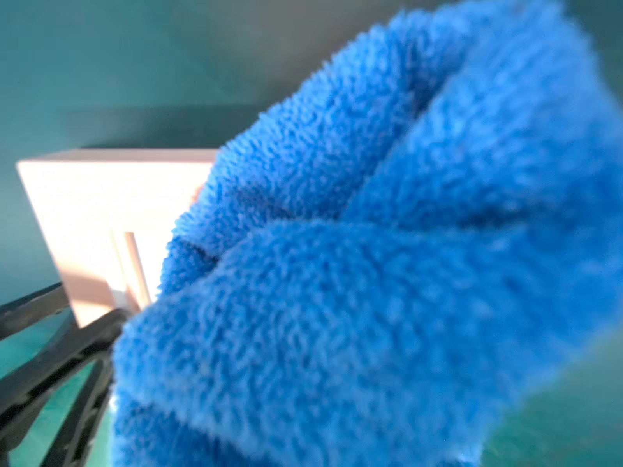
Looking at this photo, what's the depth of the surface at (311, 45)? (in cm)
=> around 7.5cm
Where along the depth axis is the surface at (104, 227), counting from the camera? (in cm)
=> around 8.4cm
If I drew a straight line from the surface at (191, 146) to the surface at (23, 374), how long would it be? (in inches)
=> around 3.1in
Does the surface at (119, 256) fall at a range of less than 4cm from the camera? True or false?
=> false
